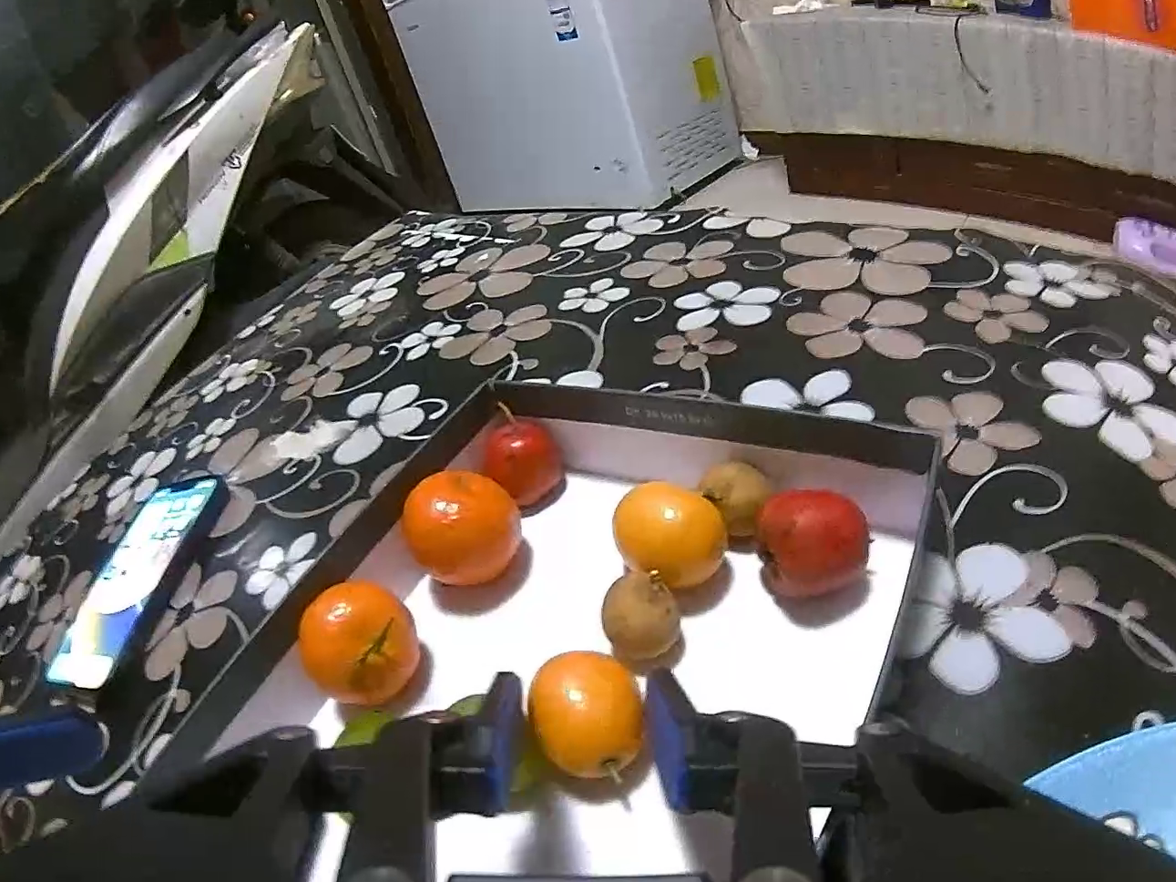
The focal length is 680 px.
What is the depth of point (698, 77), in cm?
163.8
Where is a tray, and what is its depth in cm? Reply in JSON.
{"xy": [813, 662], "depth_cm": 18.3}
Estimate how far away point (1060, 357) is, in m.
0.246
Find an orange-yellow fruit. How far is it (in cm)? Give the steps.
Location: (667, 527)
Opposite edges: (617, 506), (722, 561)
Size in the image = √((722 − 617)² + (561 − 506)²) = 119 px
Physical size ≈ 3.6 cm
Distance = focal length × physical size ÷ size in the image = 680 × 3.6 ÷ 119 = 20.6 cm
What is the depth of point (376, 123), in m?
1.951
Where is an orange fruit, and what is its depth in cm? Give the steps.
Location: (459, 522)
Opposite edges: (419, 483), (504, 569)
Size in the image = √((504 − 419)² + (569 − 483)²) = 121 px
Physical size ≈ 4.2 cm
Distance = focal length × physical size ÷ size in the image = 680 × 4.2 ÷ 121 = 23.6 cm
